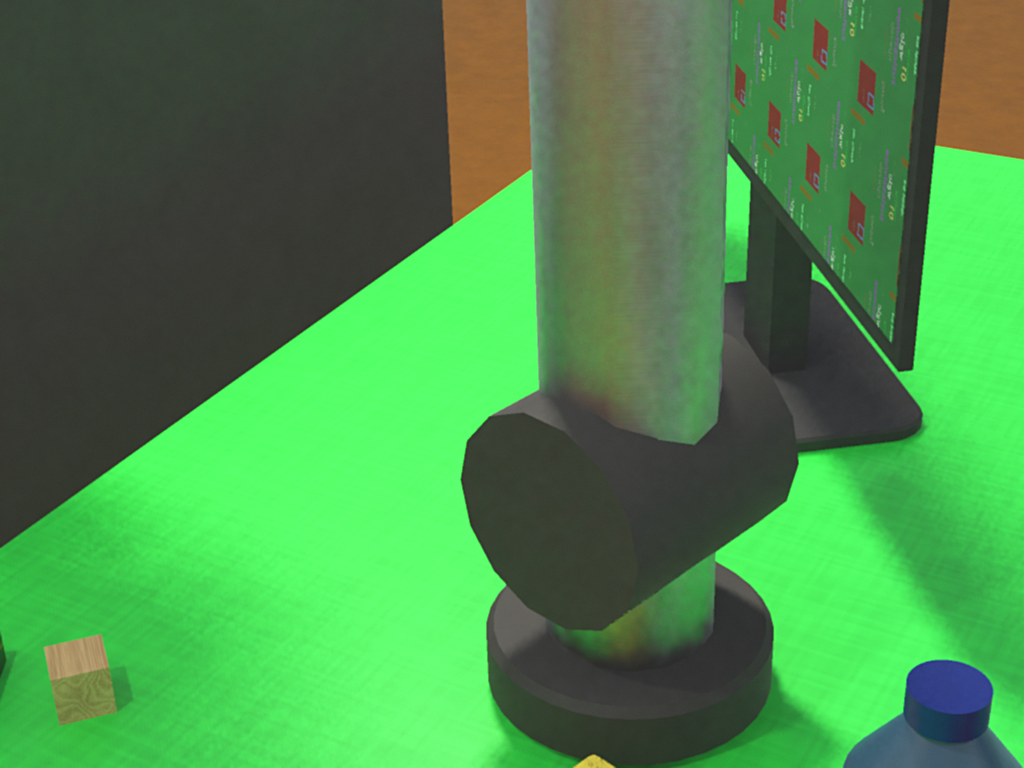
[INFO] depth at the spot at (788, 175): 38.2 inches.
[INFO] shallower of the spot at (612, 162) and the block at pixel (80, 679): The spot at (612, 162).
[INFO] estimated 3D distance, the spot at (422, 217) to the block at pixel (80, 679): 37.2 inches.
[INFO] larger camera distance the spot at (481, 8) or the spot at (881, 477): The spot at (481, 8).
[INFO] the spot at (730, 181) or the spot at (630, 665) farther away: The spot at (730, 181).
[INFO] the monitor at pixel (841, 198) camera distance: 34.9 inches.
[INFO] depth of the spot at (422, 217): 66.9 inches.
